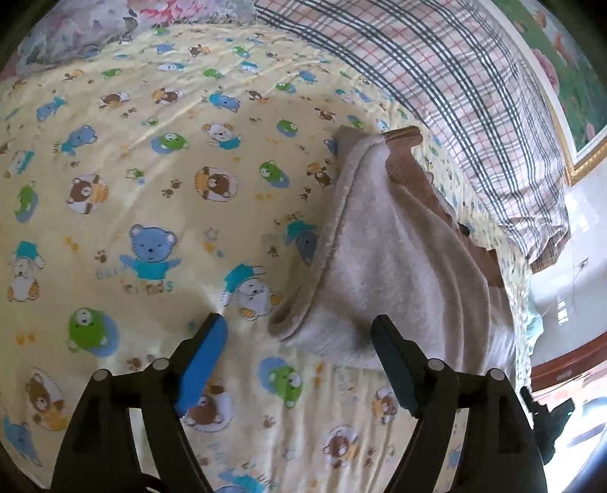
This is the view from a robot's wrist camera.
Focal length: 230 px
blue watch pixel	not found
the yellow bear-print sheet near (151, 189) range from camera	12.0 centimeters
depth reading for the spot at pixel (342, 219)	13.3 centimeters
